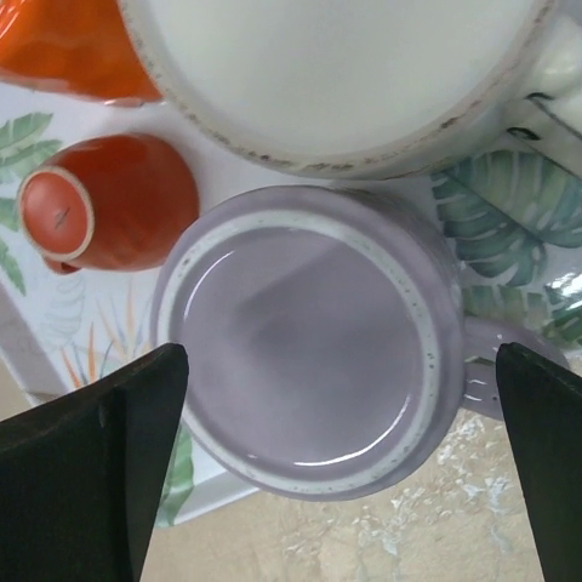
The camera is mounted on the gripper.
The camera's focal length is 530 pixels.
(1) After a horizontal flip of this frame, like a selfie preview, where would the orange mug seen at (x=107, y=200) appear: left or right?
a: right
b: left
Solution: a: right
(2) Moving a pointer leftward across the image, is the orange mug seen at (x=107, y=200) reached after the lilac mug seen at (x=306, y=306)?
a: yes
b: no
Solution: a: yes
